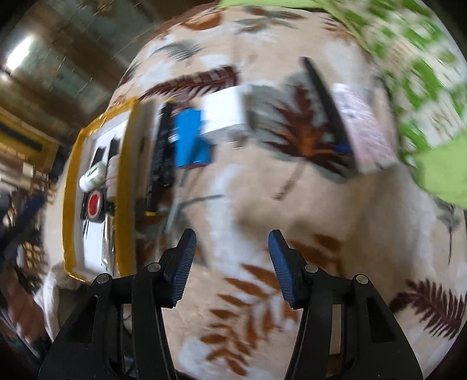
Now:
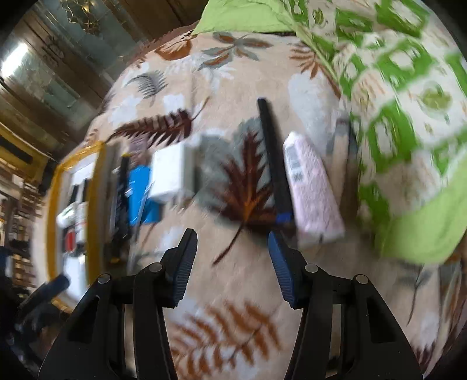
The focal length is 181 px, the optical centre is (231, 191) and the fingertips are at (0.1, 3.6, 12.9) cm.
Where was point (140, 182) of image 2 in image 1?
[189, 124]
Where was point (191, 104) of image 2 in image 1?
[234, 61]
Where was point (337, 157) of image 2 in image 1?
[378, 103]
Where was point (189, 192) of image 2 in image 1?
[246, 130]
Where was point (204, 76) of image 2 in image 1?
[243, 39]
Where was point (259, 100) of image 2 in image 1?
[302, 58]
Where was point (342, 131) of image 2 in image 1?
[378, 85]
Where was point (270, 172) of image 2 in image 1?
[323, 112]
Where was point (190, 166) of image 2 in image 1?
[244, 108]
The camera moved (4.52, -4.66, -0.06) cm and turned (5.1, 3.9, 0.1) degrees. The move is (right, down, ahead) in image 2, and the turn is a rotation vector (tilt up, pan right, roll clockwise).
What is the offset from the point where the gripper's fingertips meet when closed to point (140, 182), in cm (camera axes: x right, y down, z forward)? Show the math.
Same point in image 1: (189, 124)
Lens distortion: too large to triangulate
Depth by eye ≈ 19.0 cm
Right of the camera ≈ -10.6 cm
Down from the camera ≈ -1.0 cm
From the fingertips = (right, down, depth) − fingertips = (-10.6, -1.0, 19.0) − (0.1, 3.6, 12.9) = (-10.7, -4.6, 6.1) cm
If I closed now, would that point be between the fingertips? no
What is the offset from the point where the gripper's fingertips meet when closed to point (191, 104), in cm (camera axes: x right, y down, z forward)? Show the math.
Same point in image 1: (234, 61)
Lens distortion: too large to triangulate
Depth by eye ≈ 23.1 cm
Right of the camera ≈ -5.8 cm
Down from the camera ≈ -12.3 cm
From the fingertips = (right, down, depth) − fingertips = (-5.8, -12.3, 23.1) − (0.1, 3.6, 12.9) = (-5.9, -15.9, 10.2) cm
If I closed now, would that point be between the fingertips? no
